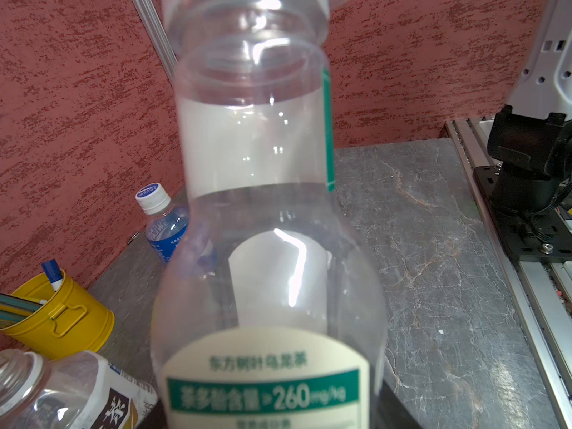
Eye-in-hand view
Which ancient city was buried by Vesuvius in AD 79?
Pompeii
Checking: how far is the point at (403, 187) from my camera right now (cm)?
about 48.6 centimeters
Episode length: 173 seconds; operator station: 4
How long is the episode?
173 seconds
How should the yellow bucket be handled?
Keep it upright and move it gently so the pens don't spill out.
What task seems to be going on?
The robot seems to be handling or reaching for a clear plastic bottle.
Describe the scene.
A clear plastic bottle with a green and cream label stands very close to the camera over a grey, marble-patterned surface. Behind it are a smaller bottle with a white cap, a yellow bucket holding pens and another clear container at the lower left. A textured red wall is at the back, and black and white robot-like hardware sits on metal rails at the right.
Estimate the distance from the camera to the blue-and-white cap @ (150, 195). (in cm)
about 26.1 centimeters
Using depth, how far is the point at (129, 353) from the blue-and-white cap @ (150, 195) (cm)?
about 25.4 centimeters
